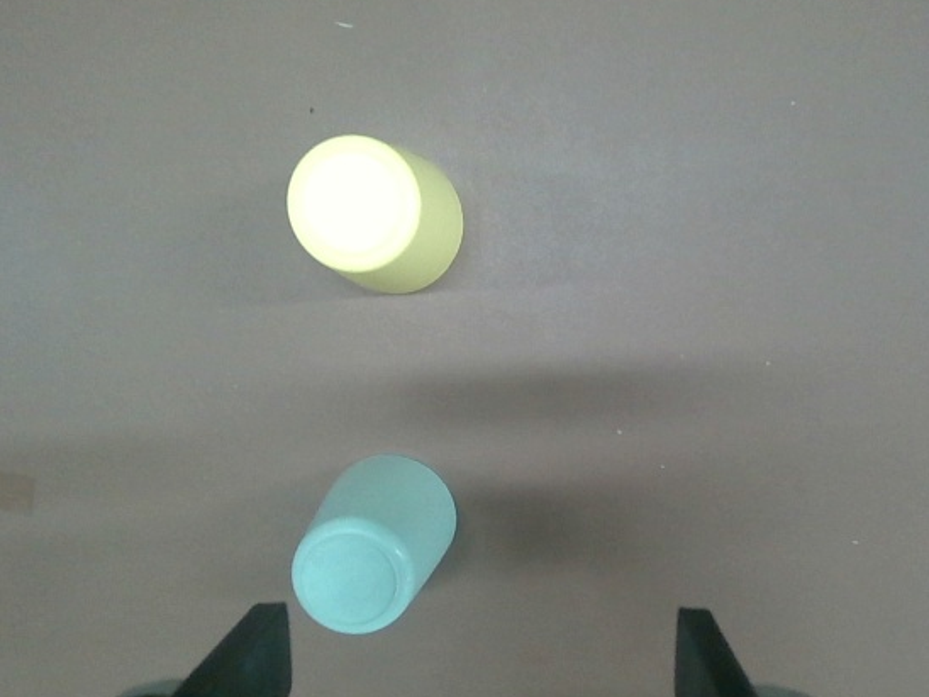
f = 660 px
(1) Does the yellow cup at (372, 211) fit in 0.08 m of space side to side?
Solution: yes
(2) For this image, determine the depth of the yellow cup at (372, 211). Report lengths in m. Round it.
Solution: The camera is 0.27 m from the yellow cup at (372, 211).
